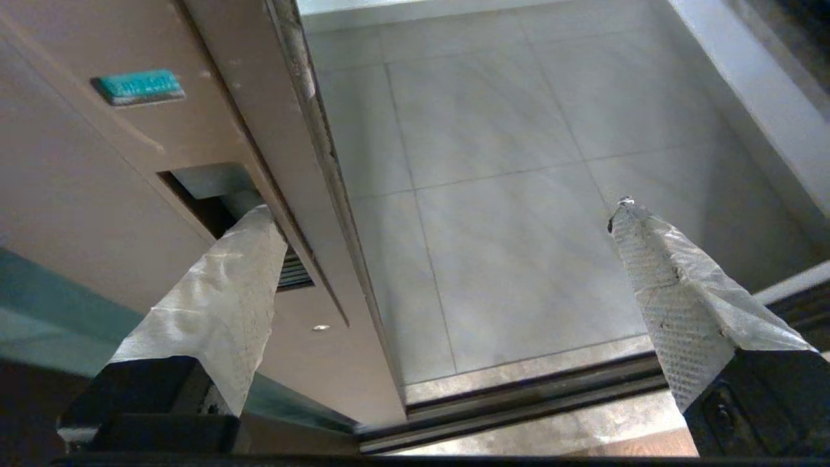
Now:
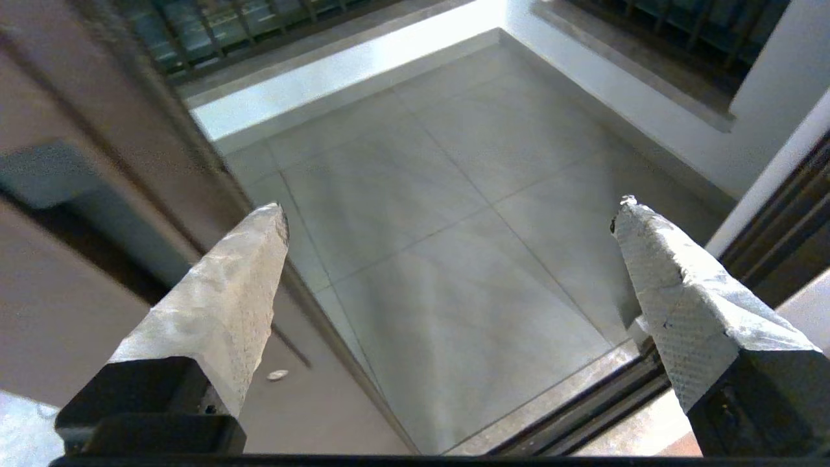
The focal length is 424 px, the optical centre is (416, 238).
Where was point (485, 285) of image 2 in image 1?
[558, 235]
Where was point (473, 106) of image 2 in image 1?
[595, 54]
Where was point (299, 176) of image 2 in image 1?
[404, 75]
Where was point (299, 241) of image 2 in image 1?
[390, 140]
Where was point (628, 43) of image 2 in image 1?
[794, 32]
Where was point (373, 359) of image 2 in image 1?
[437, 269]
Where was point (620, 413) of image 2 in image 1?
[652, 385]
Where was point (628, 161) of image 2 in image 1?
[735, 159]
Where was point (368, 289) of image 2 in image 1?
[447, 205]
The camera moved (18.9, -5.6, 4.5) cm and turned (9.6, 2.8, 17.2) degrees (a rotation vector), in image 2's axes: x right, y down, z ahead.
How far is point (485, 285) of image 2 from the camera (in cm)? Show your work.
Same point in image 1: (558, 235)
Lens distortion: small
With the camera's turn undone = (558, 235) rotated by (-9.6, -2.8, -17.2) degrees = (540, 266)
Shift in x = 540 − 485 = 55 px
Pixels from centre = 540 − 416 = 124 px
Depth = (focal length × move right − pixels from centre × move ahead) / shift = (424 × 18.9 − 124 × 4.5) / 55 = (8013.6 − 558) / 55 = 7455.6 / 55 = 135.6 cm
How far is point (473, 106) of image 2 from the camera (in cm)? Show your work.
Same point in image 1: (595, 54)
Lens distortion: small
With the camera's turn undone = (595, 54) rotated by (-9.6, -2.8, -17.2) degrees = (514, 97)
Shift in x = 514 − 473 = 41 px
Pixels from centre = 514 − 416 = 98 px
Depth = (focal length × move right − pixels from centre × move ahead) / shift = (424 × 18.9 − 98 × 4.5) / 41 = (8013.6 − 441) / 41 = 7572.6 / 41 = 184.7 cm
